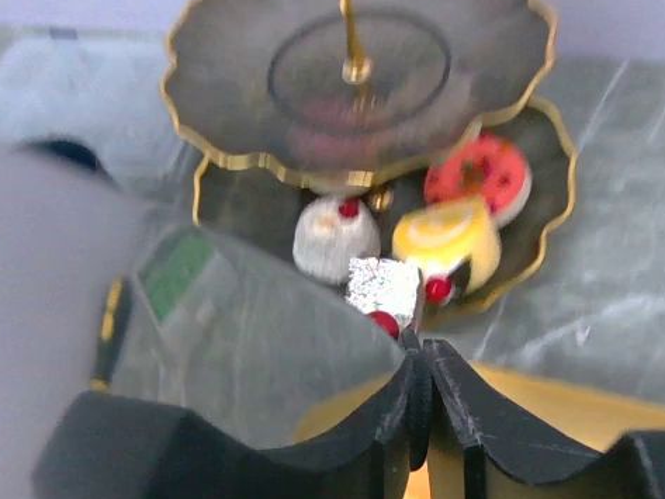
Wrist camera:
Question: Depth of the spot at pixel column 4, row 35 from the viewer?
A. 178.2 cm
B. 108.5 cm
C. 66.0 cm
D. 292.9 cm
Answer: C

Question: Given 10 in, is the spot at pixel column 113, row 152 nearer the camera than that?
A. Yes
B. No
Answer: B

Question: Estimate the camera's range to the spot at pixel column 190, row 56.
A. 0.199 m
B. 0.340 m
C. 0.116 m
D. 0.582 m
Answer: B

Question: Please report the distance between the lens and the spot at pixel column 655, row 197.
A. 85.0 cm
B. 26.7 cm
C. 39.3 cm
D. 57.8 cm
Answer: C

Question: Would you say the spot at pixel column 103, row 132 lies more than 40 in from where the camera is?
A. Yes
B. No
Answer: B

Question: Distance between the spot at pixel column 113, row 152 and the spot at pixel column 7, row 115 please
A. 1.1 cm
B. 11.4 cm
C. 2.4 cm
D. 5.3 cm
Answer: B

